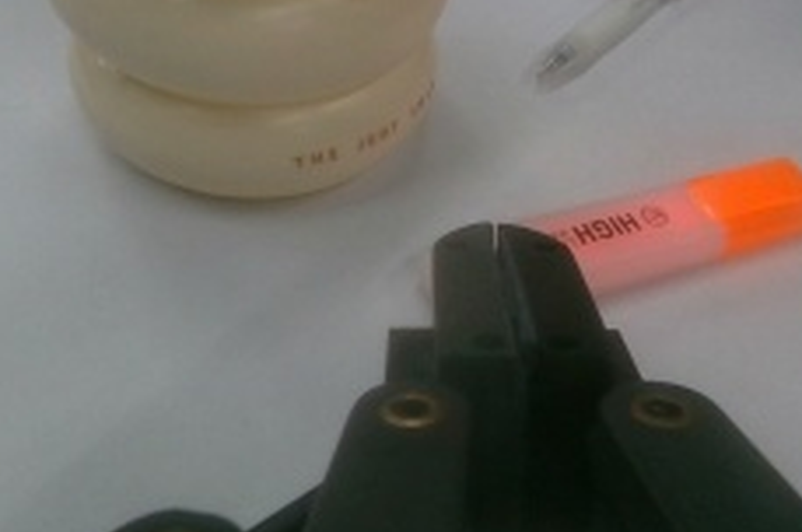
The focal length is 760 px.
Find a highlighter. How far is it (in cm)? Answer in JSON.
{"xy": [639, 236], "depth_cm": 19.9}
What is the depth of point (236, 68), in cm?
16.9
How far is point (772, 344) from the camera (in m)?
0.20
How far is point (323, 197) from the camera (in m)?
0.21
